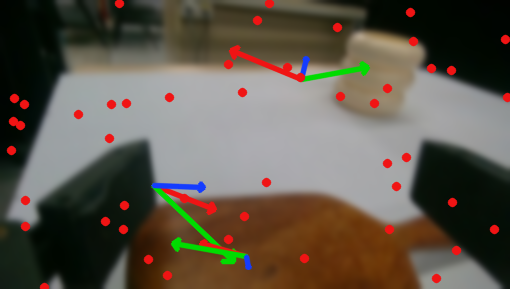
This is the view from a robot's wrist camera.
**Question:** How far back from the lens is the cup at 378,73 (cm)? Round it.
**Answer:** 35 centimetres.

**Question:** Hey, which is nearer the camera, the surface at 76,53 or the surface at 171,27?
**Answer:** The surface at 171,27.

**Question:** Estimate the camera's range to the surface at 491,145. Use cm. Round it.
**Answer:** 35 centimetres.

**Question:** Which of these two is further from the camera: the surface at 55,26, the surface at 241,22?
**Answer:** The surface at 241,22.

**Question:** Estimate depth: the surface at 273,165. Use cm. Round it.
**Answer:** 25 centimetres.

